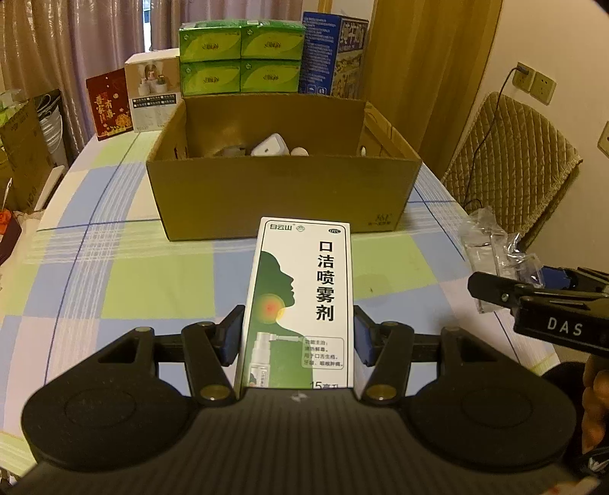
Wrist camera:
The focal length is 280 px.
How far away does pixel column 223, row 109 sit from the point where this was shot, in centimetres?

42.2 cm

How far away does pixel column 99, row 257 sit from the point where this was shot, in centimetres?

31.8 cm

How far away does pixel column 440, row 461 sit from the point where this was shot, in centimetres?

3.6 cm

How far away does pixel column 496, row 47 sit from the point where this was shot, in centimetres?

63.1 cm

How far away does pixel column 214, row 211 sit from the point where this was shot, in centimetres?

32.3 cm

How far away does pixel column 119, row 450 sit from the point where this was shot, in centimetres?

3.4 cm

